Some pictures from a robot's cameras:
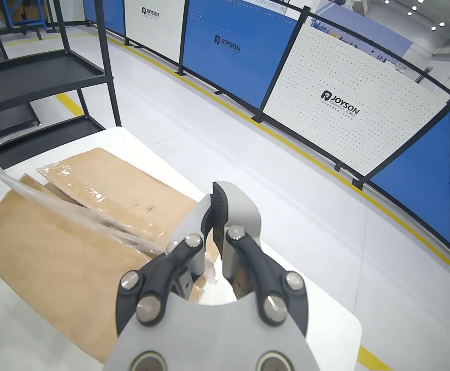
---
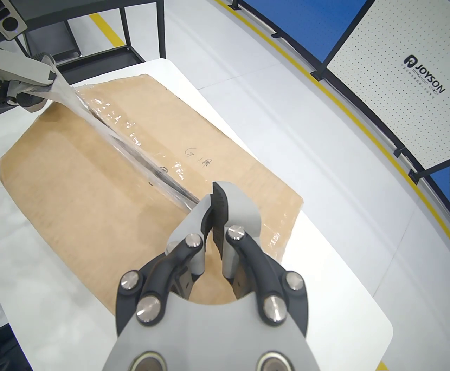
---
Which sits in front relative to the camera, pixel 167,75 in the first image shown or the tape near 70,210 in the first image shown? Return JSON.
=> {"estimate": "tape near 70,210 in the first image shown"}
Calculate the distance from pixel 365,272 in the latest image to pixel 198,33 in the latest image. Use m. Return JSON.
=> {"estimate_m": 2.3}
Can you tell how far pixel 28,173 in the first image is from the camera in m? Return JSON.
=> {"estimate_m": 0.4}
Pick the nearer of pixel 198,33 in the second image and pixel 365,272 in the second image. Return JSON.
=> {"estimate": "pixel 365,272 in the second image"}
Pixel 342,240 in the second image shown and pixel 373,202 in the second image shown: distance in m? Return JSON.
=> {"estimate_m": 0.5}
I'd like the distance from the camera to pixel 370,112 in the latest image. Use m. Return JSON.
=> {"estimate_m": 1.5}
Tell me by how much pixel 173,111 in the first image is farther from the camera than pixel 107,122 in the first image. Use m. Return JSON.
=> {"estimate_m": 0.3}
